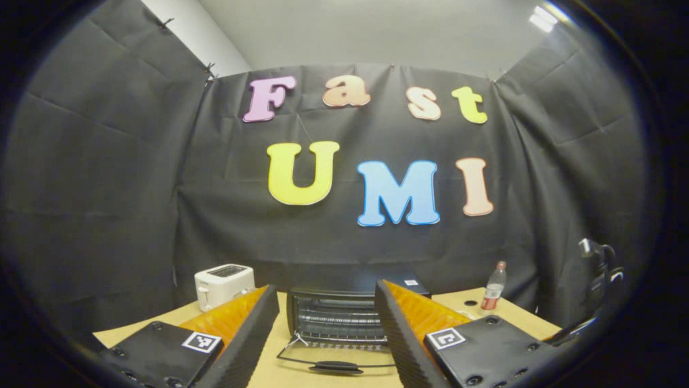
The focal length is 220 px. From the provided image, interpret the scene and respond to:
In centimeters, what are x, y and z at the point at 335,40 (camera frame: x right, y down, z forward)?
(-4.3, -201.4, 189.7)

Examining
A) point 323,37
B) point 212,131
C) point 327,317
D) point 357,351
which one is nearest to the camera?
point 357,351

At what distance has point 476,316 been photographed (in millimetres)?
518

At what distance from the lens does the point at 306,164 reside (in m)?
0.96

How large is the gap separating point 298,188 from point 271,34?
7.598ft

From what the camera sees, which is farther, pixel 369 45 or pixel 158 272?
pixel 369 45

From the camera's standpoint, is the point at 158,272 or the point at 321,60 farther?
the point at 321,60

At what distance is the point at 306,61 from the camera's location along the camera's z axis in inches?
89.50

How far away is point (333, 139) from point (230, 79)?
865mm

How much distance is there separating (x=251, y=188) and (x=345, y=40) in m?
2.26

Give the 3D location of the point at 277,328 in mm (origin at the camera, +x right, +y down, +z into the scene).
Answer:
(-197, 486, 531)

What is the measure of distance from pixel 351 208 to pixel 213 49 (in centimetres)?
234.1

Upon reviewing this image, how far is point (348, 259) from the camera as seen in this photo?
879 millimetres

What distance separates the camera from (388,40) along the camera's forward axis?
182.9cm

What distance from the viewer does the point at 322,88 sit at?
104.3 cm

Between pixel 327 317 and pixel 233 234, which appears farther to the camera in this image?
pixel 233 234

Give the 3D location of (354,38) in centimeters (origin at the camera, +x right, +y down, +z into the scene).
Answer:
(17.7, -200.3, 184.9)

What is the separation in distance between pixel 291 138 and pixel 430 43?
2238 millimetres

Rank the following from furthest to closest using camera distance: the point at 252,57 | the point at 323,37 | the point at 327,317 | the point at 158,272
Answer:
the point at 252,57 → the point at 323,37 → the point at 158,272 → the point at 327,317

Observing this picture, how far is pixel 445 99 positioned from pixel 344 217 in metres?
0.94

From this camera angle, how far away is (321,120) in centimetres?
100.2

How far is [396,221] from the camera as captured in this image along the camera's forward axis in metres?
0.92

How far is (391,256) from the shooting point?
87.9 cm
